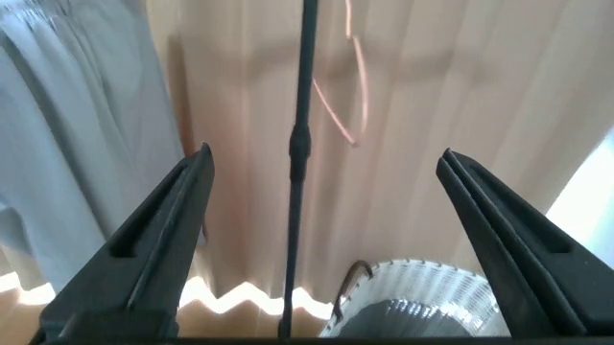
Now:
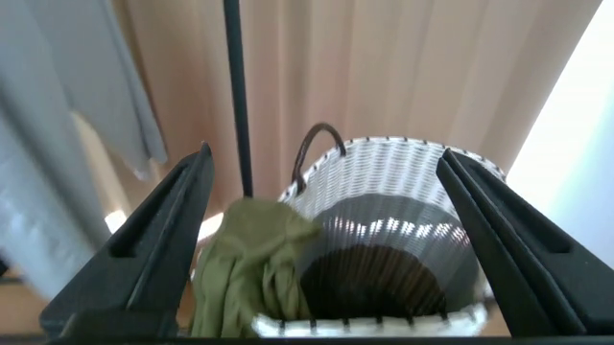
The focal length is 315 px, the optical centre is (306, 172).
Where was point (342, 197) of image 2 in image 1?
[366, 304]
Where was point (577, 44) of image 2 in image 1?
[562, 191]
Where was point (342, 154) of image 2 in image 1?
[370, 277]
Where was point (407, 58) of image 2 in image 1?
[423, 180]
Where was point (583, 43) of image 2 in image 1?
[567, 191]
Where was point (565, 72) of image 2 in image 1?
[554, 209]
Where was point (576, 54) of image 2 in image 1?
[562, 197]
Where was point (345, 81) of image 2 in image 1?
[371, 195]
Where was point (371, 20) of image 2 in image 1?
[396, 155]
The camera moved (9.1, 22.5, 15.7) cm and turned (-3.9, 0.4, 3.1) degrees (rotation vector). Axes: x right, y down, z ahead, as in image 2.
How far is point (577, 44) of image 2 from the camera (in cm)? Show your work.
In image 1: (562, 191)
Lens distortion: small
Corrected for the turn = (562, 191) rotated by (3.9, -0.4, -3.1) degrees = (558, 156)
Shift in y = 156 − 44 = 112 px
Pixels from centre = 156 − 172 = -16 px
Depth = (focal length × move down − pixels from centre × move ahead) ÷ shift = (315 × 22.5 − (-16) × 15.7) ÷ 112 = (7087.5 − (-251.2)) ÷ 112 = 7338.7 ÷ 112 = 65.5 cm
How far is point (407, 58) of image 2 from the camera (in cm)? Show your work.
In image 1: (423, 180)
Lens distortion: small
Corrected for the turn = (423, 180) rotated by (3.9, -0.4, -3.1) degrees = (420, 152)
Shift in y = 152 − 58 = 94 px
Pixels from centre = 152 − 172 = -20 px
Depth = (focal length × move down − pixels from centre × move ahead) ÷ shift = (315 × 22.5 − (-20) × 15.7) ÷ 94 = (7087.5 − (-314)) ÷ 94 = 7401.5 ÷ 94 = 78.7 cm
